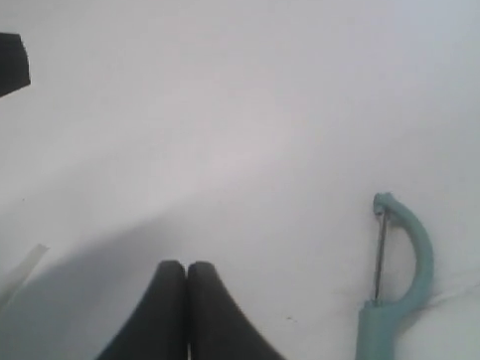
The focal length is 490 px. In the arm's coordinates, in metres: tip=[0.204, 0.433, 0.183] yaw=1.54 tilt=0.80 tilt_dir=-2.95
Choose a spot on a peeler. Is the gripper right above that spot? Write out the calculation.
Peeler: pixel (389, 332)
Where the gripper would land: (244, 357)
Gap right in the image ≈ 0.078 m
Gap up in the image ≈ 0.012 m
Image right, in the arm's axes = (cos(yaw), sin(yaw)) = (cos(1.54), sin(1.54)) = (0.031, 1.000)
Image up, in the arm's axes = (-sin(yaw), cos(yaw)) = (-1.000, 0.031)
Move = gap right × image right + gap up × image up = 0.078 × (0.031, 1.000) + 0.012 × (-1.000, 0.031) = (-0.010, 0.078) m
Target = tip + move = (0.204, 0.433) + (-0.010, 0.078) = (0.194, 0.511) m
Length of the move = √((-0.010)² + 0.078²) = 0.079 m
Lined up (within 0.02 m)? 0.079 ≥ 0.02, so no
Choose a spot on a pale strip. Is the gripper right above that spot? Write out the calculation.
Pale strip: pixel (26, 263)
Where the gripper would land: (244, 357)
Gap right in the image ≈ -0.144 m
Gap up in the image ≈ 0.061 m
Image right, in the arm's axes = (cos(yaw), sin(yaw)) = (cos(1.54), sin(1.54)) = (0.031, 1.000)
Image up, in the arm's axes = (-sin(yaw), cos(yaw)) = (-1.000, 0.031)
Move = gap right × image right + gap up × image up = -0.144 × (0.031, 1.000) + 0.061 × (-1.000, 0.031) = (-0.065, -0.142) m
Target = tip + move = (0.204, 0.433) + (-0.065, -0.142) = (0.139, 0.291) m
Length of the move = √((-0.065)² + (-0.142)²) = 0.156 m
Lined up (within 0.02 m)? 0.156 ≥ 0.02, so no
